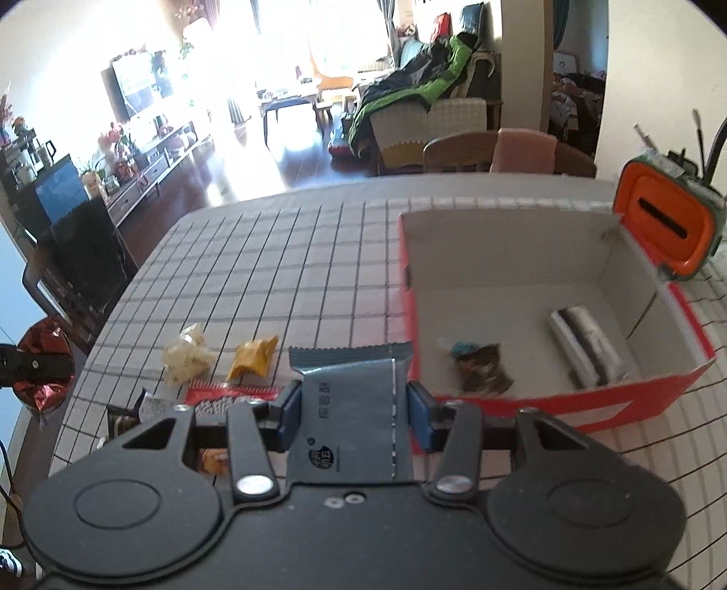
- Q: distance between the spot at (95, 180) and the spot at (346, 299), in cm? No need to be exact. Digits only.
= 250
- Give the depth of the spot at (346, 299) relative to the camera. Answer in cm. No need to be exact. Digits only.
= 41
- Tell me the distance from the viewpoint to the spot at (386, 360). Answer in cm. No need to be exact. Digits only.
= 13
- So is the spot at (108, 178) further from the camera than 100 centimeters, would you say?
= Yes.
